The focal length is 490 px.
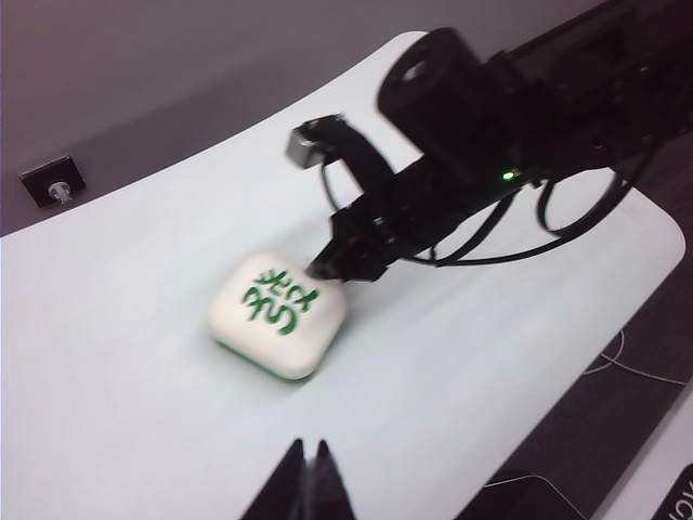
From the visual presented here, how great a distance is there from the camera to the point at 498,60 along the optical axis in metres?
0.280

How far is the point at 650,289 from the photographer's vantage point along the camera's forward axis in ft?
1.742

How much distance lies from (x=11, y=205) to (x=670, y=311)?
5.187 feet

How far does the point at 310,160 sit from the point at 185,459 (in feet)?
0.828

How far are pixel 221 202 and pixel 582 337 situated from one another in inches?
15.45

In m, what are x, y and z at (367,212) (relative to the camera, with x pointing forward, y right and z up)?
(0.361, 0.009, 0.036)

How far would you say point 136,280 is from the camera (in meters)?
0.463

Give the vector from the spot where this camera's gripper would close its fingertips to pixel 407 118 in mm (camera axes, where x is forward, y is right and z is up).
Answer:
(183, 39, 119)

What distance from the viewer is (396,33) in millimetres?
1207

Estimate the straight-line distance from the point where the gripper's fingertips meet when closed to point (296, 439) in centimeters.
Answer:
32.5

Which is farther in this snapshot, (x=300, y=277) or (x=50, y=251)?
(x=50, y=251)

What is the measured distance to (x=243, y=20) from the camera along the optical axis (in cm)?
86.5

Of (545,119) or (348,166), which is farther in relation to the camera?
(348,166)

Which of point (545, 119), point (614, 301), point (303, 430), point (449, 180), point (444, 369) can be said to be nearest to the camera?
point (545, 119)

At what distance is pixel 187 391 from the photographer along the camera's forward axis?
0.416 metres

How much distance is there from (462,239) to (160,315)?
0.312 m

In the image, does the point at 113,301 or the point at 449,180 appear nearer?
the point at 449,180

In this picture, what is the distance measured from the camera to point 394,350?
458 millimetres

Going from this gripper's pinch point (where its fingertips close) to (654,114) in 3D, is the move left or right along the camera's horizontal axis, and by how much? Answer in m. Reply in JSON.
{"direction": "right", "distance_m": 0.161}

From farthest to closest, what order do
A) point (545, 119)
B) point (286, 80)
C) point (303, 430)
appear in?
point (286, 80)
point (303, 430)
point (545, 119)

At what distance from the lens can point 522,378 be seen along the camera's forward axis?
460mm

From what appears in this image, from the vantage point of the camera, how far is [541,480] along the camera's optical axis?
3.576 feet

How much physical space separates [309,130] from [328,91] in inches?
11.36

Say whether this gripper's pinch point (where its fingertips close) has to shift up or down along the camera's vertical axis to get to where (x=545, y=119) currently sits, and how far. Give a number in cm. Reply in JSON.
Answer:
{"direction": "up", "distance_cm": 11.9}

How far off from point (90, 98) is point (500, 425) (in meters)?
0.766

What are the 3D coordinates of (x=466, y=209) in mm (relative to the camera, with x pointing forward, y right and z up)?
(333, 75, 35)

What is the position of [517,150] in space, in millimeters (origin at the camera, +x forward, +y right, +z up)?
(289, 95, 65)
